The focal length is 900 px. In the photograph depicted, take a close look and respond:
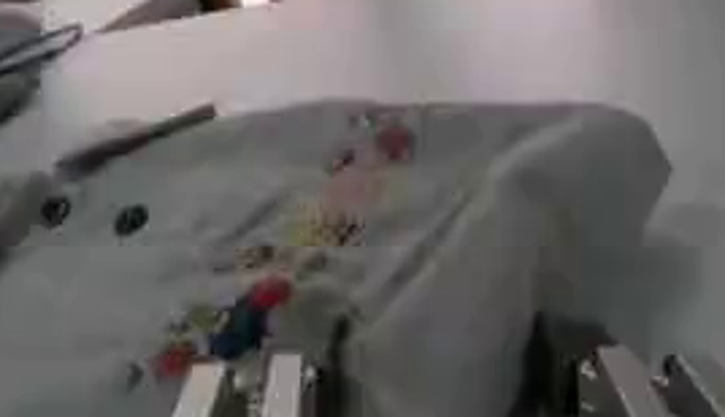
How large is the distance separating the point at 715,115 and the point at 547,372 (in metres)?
0.145

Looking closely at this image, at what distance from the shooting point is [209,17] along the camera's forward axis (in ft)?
2.378

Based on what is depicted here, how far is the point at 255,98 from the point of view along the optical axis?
19.94 inches

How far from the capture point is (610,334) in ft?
0.786

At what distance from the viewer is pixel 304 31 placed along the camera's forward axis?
23.65 inches

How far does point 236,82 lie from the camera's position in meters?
0.544

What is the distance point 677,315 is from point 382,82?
0.255 m

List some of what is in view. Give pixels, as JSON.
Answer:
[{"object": "shirt", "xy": [277, 250]}]

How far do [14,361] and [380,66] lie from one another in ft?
0.845

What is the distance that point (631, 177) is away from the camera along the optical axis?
25.0 centimetres

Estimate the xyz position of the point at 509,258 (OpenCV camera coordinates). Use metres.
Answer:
(0.037, 0.012, 0.222)

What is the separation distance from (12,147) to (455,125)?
0.384 meters

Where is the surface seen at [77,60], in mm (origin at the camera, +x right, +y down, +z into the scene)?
(-233, -121, 744)

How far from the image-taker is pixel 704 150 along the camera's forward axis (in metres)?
0.300

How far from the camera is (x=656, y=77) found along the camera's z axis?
36.1cm
